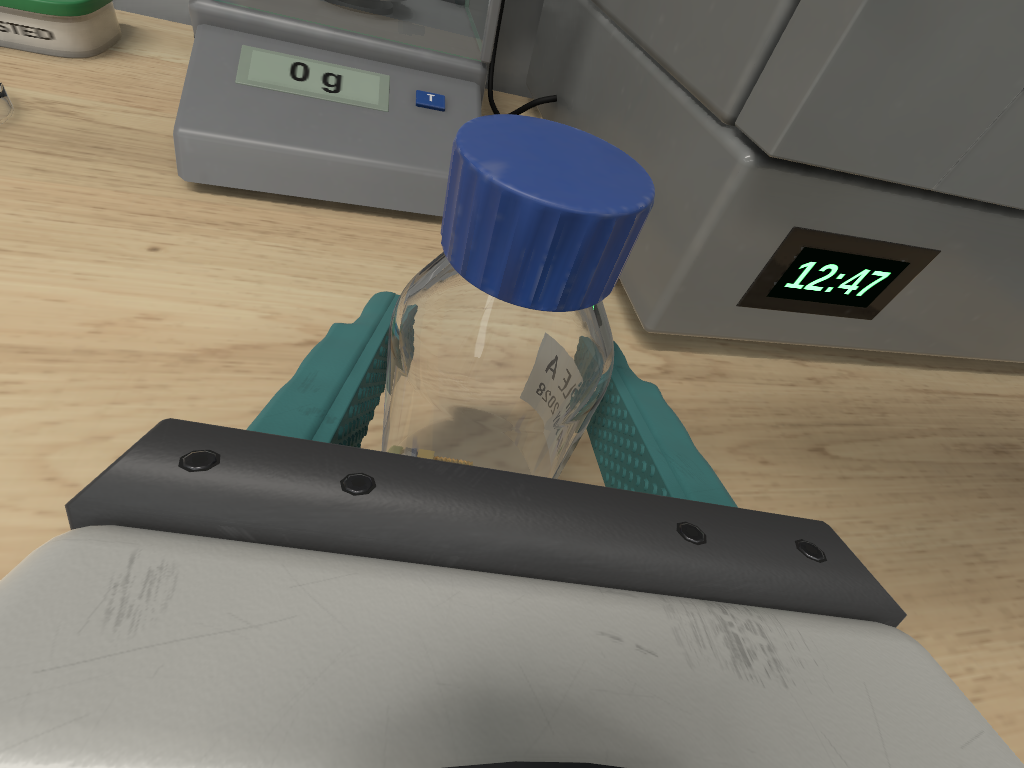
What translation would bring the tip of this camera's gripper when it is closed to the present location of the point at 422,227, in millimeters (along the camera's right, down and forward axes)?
(-59, -100, 170)

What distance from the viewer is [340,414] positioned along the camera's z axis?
10.0 cm

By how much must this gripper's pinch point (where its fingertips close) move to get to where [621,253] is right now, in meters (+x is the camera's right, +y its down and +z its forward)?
(0.032, -0.015, -0.074)

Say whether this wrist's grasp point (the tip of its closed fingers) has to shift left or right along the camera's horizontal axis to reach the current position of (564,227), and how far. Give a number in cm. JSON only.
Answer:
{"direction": "right", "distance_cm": 1.8}

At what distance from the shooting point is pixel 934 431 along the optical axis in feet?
1.097

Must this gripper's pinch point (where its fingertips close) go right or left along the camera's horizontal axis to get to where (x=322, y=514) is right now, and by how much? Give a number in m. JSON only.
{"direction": "left", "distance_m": 0.017}

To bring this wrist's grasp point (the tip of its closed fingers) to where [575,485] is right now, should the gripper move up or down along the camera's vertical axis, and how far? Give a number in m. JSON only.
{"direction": "down", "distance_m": 0.032}

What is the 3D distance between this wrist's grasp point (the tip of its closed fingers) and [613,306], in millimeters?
183

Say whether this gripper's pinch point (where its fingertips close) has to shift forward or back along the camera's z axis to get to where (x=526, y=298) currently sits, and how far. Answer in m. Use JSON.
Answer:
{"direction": "back", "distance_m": 0.075}

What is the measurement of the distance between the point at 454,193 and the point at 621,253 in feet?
0.132

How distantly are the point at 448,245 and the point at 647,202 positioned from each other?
0.047 meters

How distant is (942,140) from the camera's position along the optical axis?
220mm

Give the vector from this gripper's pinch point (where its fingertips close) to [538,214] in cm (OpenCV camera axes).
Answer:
(1.2, -1.8, -9.0)

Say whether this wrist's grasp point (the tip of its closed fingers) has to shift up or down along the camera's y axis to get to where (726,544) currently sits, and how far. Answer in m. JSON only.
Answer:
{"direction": "down", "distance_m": 0.040}

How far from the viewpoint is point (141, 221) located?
288 mm

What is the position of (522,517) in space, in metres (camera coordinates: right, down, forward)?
(0.002, 0.019, 0.069)

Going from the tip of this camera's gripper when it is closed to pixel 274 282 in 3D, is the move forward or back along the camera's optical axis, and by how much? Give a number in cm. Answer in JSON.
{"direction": "forward", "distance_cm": 9.5}

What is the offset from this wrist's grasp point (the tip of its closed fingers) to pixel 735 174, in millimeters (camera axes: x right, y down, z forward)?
(114, -85, 46)

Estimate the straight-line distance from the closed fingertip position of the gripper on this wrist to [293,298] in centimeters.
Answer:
15.2

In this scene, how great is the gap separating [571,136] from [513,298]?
4.6cm
